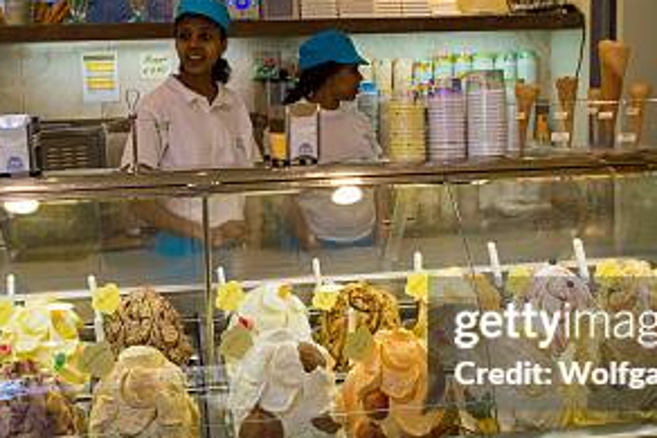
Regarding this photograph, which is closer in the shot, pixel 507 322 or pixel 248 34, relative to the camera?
pixel 507 322

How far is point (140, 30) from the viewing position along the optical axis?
485 centimetres

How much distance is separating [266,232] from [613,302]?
2.51 feet

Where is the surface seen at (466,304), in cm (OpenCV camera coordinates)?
(29, 18, 202)

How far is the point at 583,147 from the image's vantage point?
2.35 meters

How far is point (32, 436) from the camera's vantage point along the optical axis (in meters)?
1.76

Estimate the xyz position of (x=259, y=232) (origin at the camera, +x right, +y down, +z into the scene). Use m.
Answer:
(-0.15, 0.03, 2.14)

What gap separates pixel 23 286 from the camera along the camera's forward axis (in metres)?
2.14

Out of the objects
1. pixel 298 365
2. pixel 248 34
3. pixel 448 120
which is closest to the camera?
pixel 298 365

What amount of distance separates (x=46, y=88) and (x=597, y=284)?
3982 millimetres

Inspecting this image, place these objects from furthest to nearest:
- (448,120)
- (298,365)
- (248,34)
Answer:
(248,34), (448,120), (298,365)

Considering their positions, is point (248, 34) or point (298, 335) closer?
point (298, 335)

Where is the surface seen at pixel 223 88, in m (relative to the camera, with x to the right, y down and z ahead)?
(-0.42, -0.52, 3.79)

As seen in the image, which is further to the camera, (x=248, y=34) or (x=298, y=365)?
(x=248, y=34)

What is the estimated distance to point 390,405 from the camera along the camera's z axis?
1.88m

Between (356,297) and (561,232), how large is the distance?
505mm

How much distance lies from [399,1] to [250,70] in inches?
37.5

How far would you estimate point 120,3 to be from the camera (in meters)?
5.76

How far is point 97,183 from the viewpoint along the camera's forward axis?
203cm

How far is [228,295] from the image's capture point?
2.13 meters

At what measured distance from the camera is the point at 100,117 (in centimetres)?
533

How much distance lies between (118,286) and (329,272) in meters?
0.48

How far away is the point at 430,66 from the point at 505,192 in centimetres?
319
